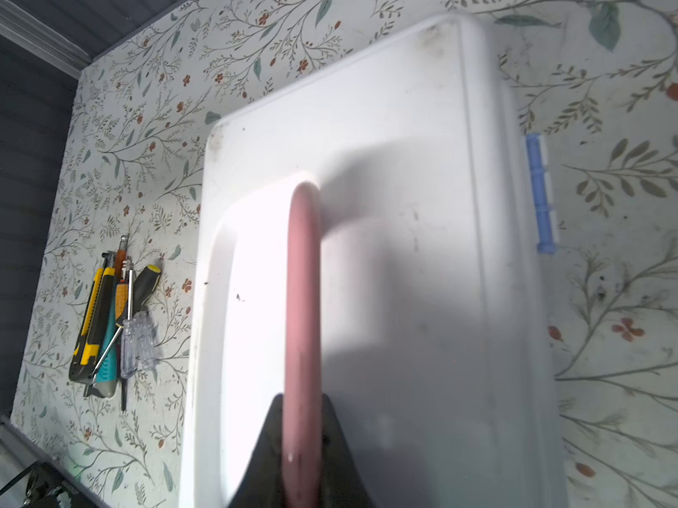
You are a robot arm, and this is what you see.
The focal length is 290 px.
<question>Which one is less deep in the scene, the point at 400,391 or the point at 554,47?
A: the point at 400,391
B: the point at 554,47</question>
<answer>A</answer>
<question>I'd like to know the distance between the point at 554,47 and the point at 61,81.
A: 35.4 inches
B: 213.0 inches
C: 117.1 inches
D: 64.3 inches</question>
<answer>A</answer>
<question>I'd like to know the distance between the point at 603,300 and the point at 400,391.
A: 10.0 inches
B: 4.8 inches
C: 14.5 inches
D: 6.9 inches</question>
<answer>D</answer>
